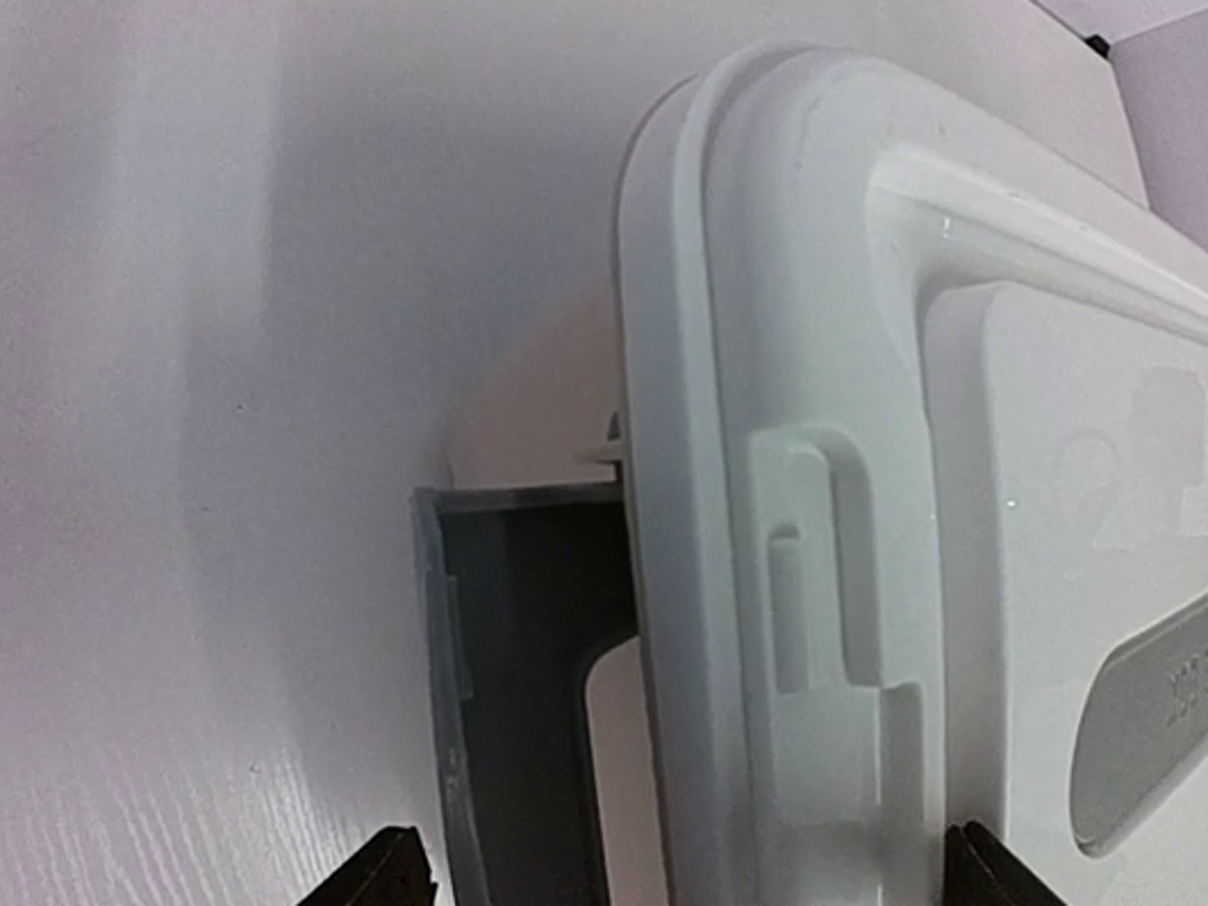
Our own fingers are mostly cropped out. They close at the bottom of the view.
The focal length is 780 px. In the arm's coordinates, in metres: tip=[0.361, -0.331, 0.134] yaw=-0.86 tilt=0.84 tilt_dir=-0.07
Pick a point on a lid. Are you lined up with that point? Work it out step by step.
Lid: at (956, 417)
Going straight down, the gripper lands at: (681, 874)
Error right in the picture ≈ 0.025 m
Error up in the picture ≈ 0.059 m
Picture right, in the arm's axes = (cos(yaw), sin(yaw)) = (cos(-0.86), sin(-0.86)) = (0.652, -0.758)
Picture up, in the arm's axes = (-sin(yaw), cos(yaw)) = (0.758, 0.652)
Move = error right × picture right + error up × picture up = 0.025 × (0.652, -0.758) + 0.059 × (0.758, 0.652) = (0.061, 0.020) m
Goal = tip + move = (0.361, -0.331) + (0.061, 0.020) = (0.422, -0.311) m
Distance to move = √(0.061² + 0.020²) = 0.064 m
Lined up (within 0.02 m)? 0.064 ≥ 0.02, so no
